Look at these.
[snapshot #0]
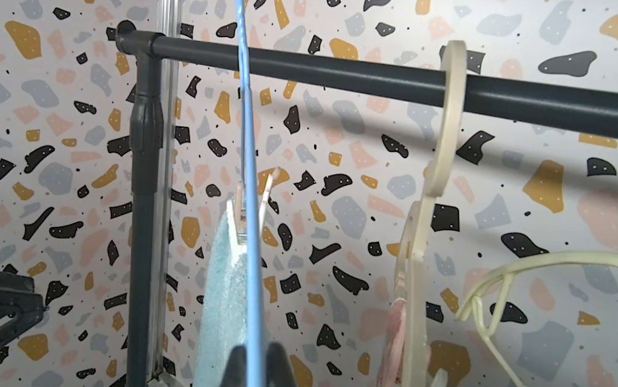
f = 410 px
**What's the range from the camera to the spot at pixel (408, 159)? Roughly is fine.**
60 cm or so.

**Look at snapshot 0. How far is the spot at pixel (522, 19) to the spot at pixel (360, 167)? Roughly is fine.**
They're about 27 cm apart.

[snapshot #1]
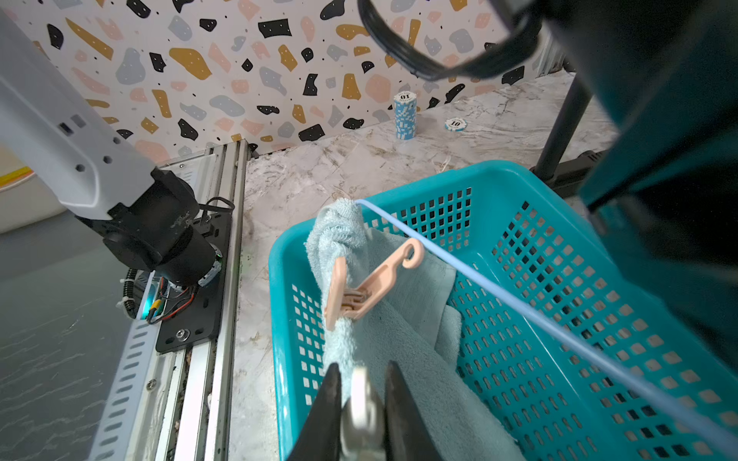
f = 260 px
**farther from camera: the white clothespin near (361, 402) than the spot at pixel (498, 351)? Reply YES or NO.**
NO

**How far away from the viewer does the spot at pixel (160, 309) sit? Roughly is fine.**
Approximately 34 cm.

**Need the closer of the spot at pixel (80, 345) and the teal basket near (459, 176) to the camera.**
Going with the teal basket near (459, 176).

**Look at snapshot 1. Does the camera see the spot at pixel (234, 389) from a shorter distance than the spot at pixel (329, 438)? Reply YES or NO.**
NO

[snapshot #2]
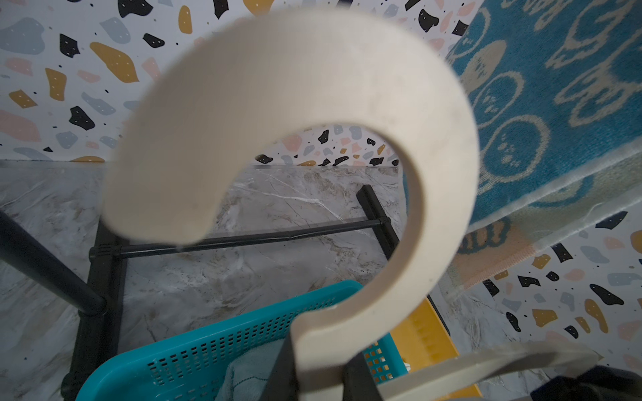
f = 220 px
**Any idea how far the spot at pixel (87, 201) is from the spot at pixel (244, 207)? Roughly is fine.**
About 27 cm, straight-line.

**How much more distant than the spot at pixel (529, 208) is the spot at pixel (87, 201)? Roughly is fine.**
Roughly 22 cm.

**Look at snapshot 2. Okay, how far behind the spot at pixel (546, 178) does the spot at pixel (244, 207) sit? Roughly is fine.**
Looks like 34 cm.

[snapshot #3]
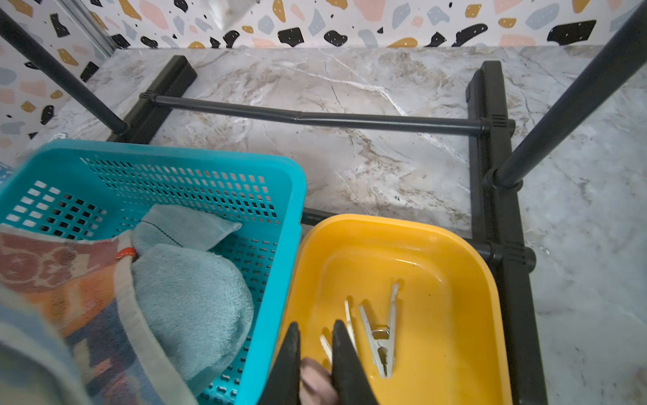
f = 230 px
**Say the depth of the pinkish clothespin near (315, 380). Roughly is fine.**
Maybe 8 cm.

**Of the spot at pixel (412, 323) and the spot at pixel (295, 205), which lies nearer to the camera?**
The spot at pixel (295, 205) is nearer the lens.

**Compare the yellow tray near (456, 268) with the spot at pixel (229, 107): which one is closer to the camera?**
Looks like the yellow tray near (456, 268).

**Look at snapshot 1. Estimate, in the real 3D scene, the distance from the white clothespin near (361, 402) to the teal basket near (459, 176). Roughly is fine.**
24 cm

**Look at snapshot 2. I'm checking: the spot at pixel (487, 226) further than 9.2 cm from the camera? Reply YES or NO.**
YES

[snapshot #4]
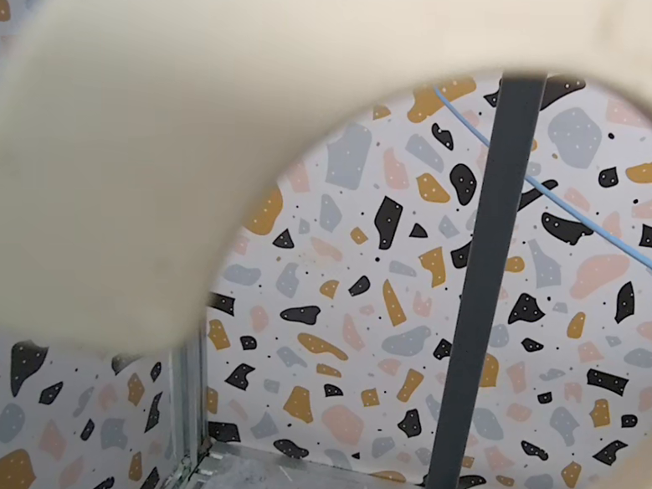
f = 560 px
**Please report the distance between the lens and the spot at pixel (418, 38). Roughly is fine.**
It's about 4 cm away.

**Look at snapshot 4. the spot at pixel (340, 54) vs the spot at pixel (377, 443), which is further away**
The spot at pixel (377, 443), it's more distant.

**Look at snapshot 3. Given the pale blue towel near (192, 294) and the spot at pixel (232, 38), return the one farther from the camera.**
Farther: the spot at pixel (232, 38)

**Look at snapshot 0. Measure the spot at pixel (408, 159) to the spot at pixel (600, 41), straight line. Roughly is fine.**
I'd say 24 cm.

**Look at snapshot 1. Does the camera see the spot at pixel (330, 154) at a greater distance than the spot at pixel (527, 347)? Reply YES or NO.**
YES

